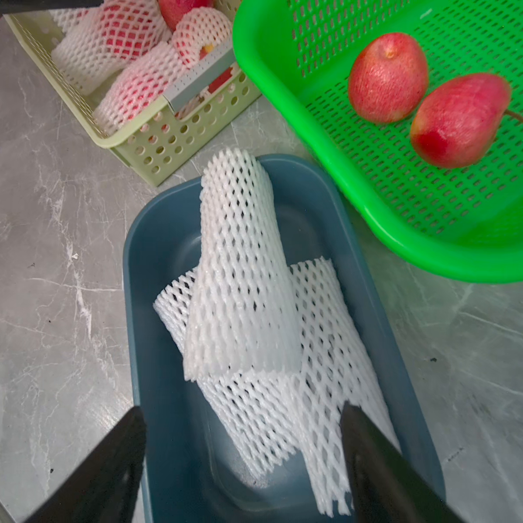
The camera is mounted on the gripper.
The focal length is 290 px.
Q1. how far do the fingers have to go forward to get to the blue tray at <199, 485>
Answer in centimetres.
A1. 6.2 centimetres.

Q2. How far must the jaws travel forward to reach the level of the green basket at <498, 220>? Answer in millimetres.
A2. 152 millimetres.

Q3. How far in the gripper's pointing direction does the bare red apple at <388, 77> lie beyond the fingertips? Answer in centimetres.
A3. 20.4 centimetres.

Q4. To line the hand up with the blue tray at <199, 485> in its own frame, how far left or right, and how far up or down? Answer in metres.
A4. 0.035 metres to the left, 0.155 metres down.

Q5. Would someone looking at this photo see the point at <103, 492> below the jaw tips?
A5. Yes.

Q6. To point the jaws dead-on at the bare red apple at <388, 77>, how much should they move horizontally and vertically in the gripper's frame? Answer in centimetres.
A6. 11.2 centimetres to the right, 10.2 centimetres up.

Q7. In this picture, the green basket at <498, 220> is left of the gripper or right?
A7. Right.

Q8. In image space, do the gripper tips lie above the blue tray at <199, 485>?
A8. Yes.

